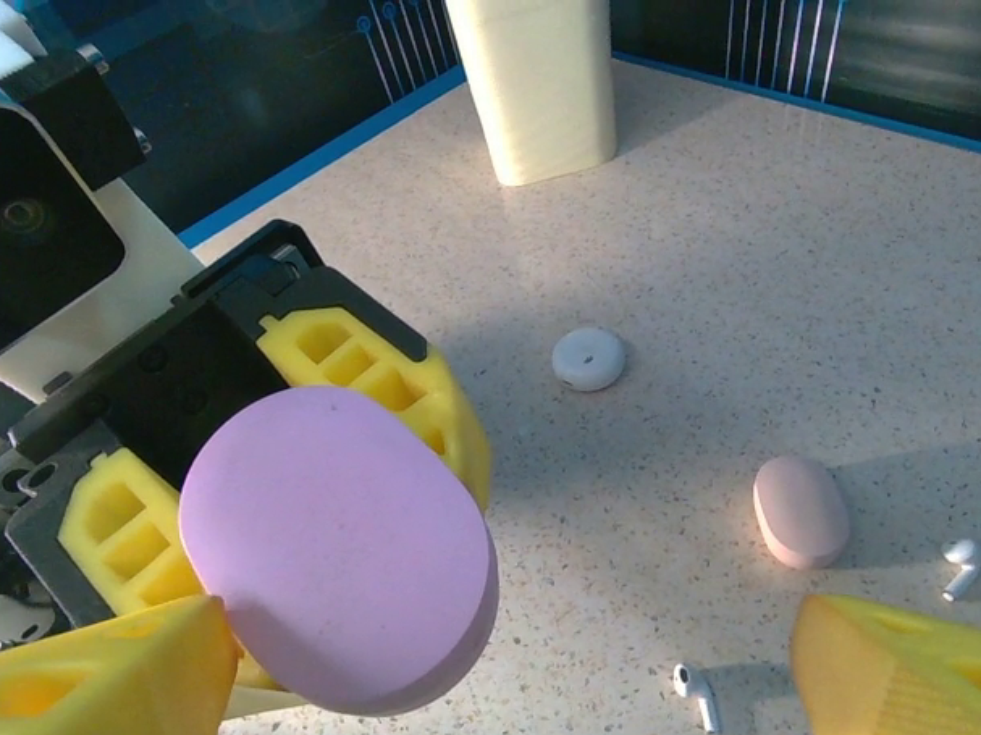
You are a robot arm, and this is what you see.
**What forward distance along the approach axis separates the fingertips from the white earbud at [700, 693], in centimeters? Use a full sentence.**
The forward offset of the white earbud at [700, 693] from the gripper's fingertips along the approach axis is 13.5 centimeters.

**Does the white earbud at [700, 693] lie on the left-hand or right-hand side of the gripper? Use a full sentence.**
Compared with the jaws, the white earbud at [700, 693] is off to the right.

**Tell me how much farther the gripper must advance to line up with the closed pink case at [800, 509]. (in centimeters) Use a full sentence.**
In the pointing direction, the distance still to close between the jaws and the closed pink case at [800, 509] is 19.5 centimeters.

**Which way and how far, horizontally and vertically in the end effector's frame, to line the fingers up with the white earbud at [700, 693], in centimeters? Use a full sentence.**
The in-plane displacement from the gripper axis to the white earbud at [700, 693] amounts to 9.0 centimeters right and 18.5 centimeters down.

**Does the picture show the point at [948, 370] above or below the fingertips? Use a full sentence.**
In the picture, the point at [948, 370] is above the fingertips.

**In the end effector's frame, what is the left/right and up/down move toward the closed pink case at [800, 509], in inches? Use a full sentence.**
The in-plane displacement from the gripper axis to the closed pink case at [800, 509] amounts to 5.8 inches right and 4.8 inches down.

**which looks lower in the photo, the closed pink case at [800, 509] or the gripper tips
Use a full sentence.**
The gripper tips are lower in the photo.

